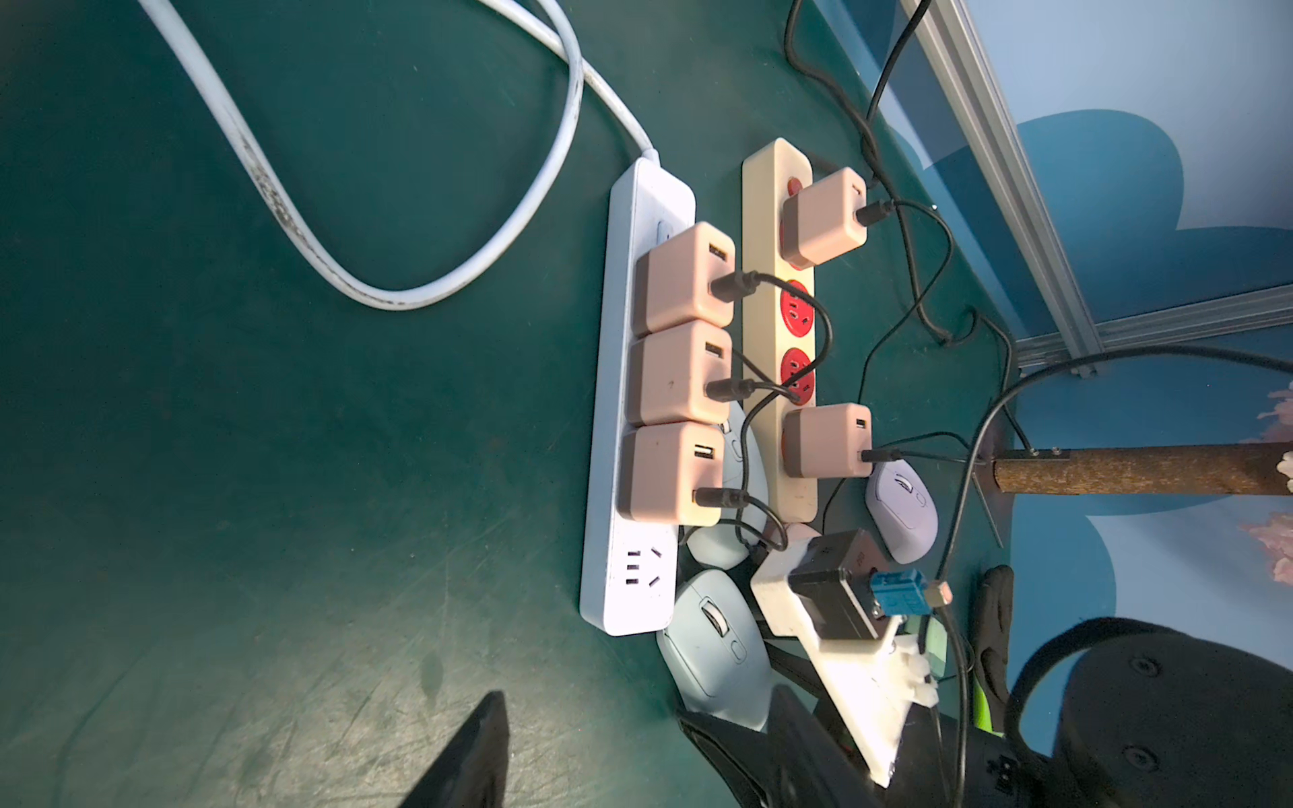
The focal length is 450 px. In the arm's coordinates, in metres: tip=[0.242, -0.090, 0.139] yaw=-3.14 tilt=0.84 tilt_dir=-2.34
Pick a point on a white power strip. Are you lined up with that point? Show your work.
White power strip: at (630, 551)
Where the gripper would land if lowered straight down: (458, 586)
Offset right in the picture ≈ 0.072 m
Offset up in the picture ≈ 0.011 m
Picture right, in the arm's axes = (cos(yaw), sin(yaw)) = (cos(-3.14), sin(-3.14)) = (-1.000, -0.002)
Picture up, in the arm's axes = (-sin(yaw), cos(yaw)) = (0.002, -1.000)
Move = offset right × picture right + offset up × picture up = 0.072 × (-1.000, -0.002) + 0.011 × (0.002, -1.000) = (-0.072, -0.011) m
New position = tip + move = (0.242, -0.090) + (-0.072, -0.011) = (0.170, -0.101) m
Distance to move = √((-0.072)² + (-0.011)²) = 0.073 m
Lined up (within 0.02 m)? 0.073 ≥ 0.02, so no
